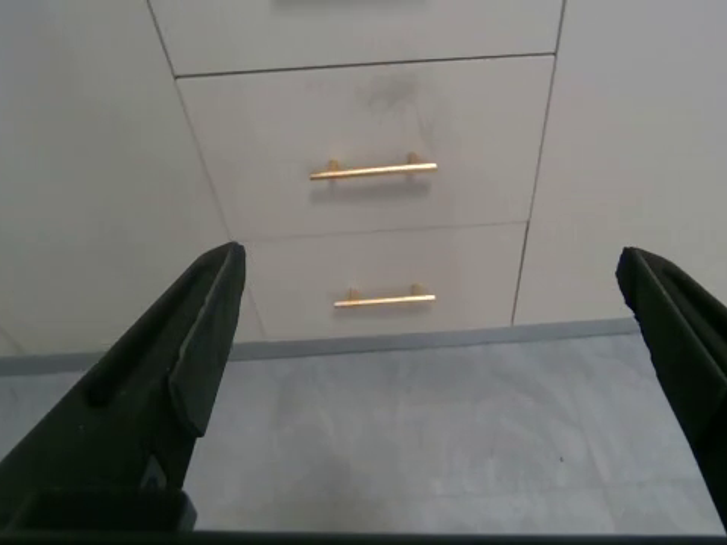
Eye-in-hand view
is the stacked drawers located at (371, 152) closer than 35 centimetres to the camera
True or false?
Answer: False.
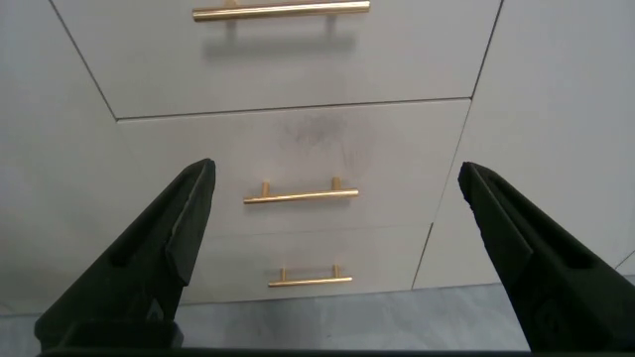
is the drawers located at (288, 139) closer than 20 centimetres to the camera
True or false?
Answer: False.
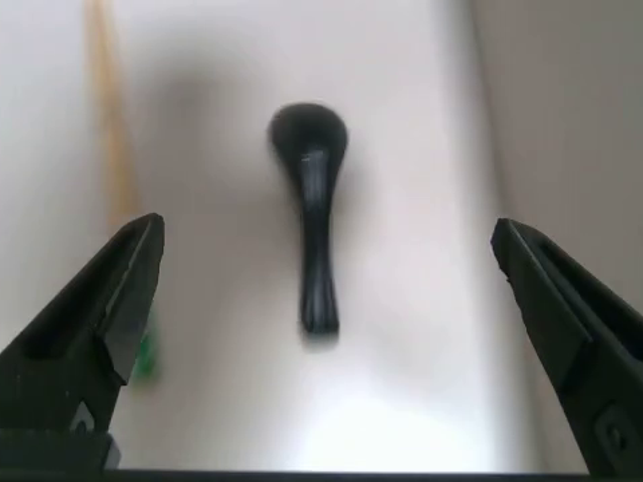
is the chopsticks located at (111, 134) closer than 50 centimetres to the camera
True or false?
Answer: True.
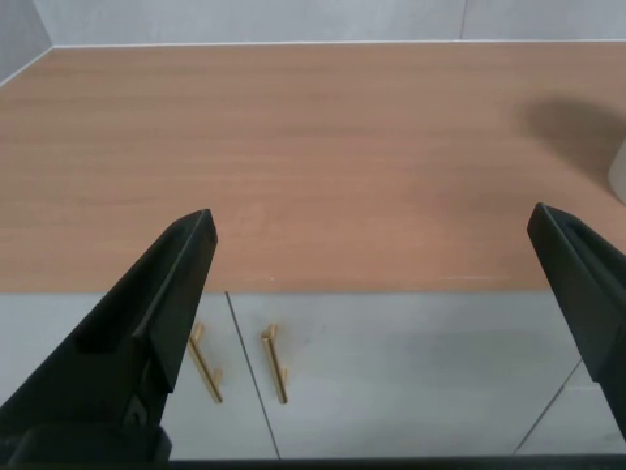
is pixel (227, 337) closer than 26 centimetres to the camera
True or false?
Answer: False.
